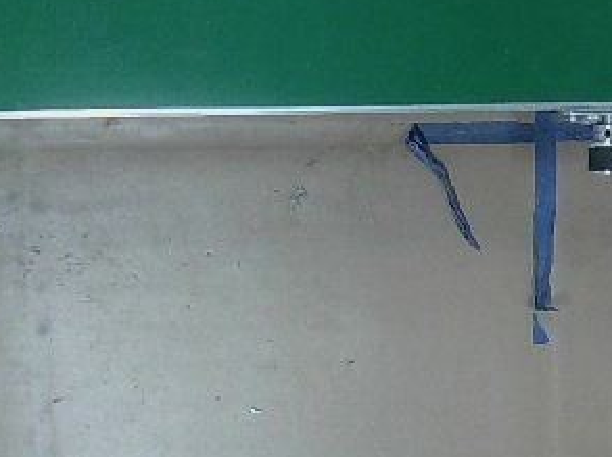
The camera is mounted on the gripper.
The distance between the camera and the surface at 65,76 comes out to 16 inches.
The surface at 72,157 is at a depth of 19 inches.
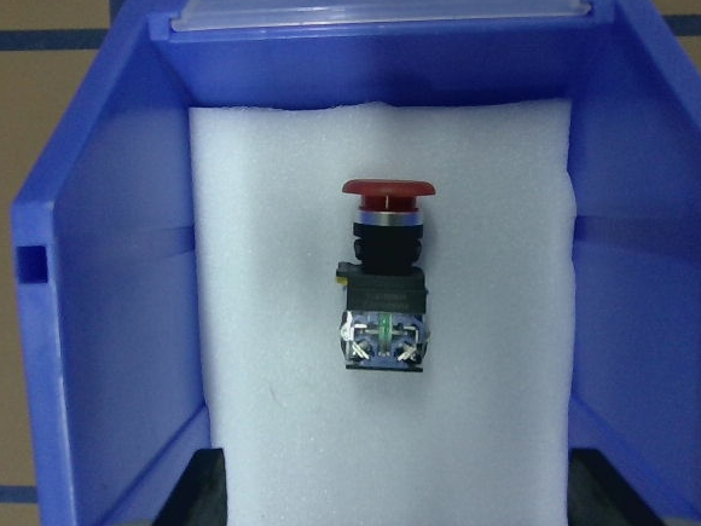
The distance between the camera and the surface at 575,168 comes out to 10 inches.
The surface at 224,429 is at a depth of 11 inches.
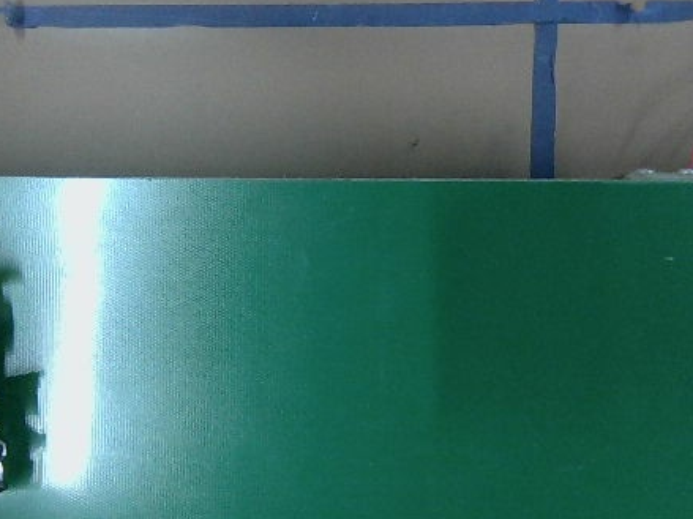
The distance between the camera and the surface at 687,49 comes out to 12 inches.
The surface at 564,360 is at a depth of 10 inches.
